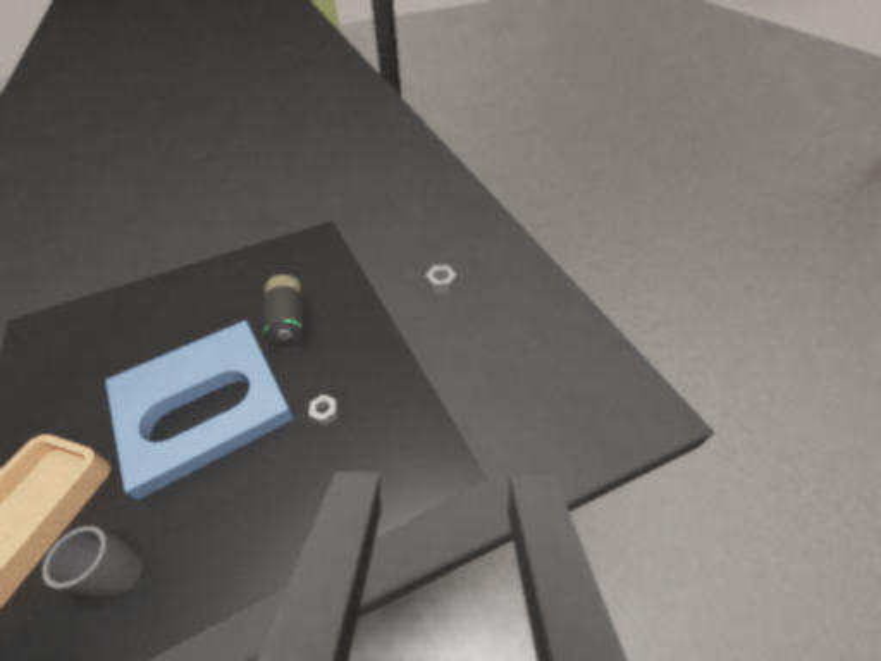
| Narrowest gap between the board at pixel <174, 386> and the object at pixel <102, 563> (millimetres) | 32 mm |
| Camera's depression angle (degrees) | 50 degrees |
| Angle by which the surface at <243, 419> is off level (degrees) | 1 degree |
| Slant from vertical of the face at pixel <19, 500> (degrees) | 89 degrees |
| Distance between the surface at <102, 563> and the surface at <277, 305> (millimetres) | 213 mm |
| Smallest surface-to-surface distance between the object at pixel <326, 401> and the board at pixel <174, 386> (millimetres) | 16 mm |
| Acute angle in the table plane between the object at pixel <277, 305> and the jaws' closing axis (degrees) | 75 degrees |
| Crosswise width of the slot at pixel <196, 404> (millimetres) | 40 mm |
